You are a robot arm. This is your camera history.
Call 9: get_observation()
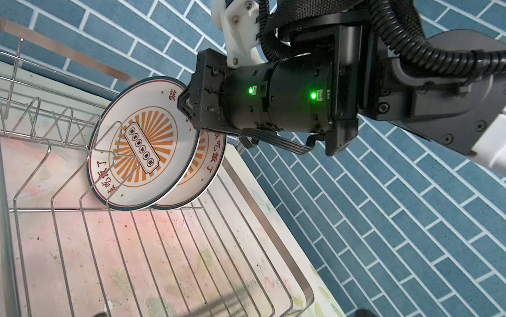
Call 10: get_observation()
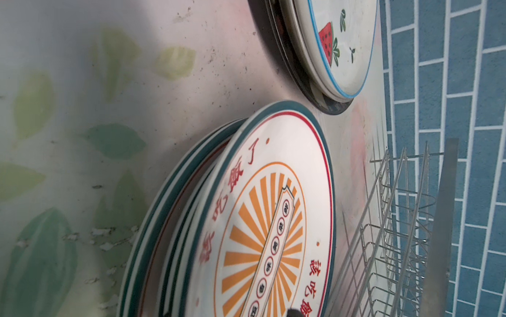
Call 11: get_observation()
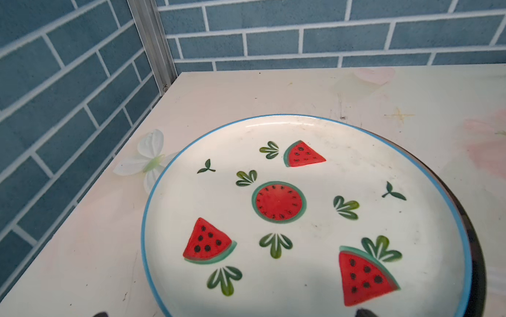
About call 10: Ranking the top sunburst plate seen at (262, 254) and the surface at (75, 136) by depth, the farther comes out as the top sunburst plate seen at (262, 254).
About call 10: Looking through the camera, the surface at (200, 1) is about 151 mm away.
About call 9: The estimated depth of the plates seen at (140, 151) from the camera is 329 mm.
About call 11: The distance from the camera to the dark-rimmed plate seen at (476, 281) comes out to 135 mm.
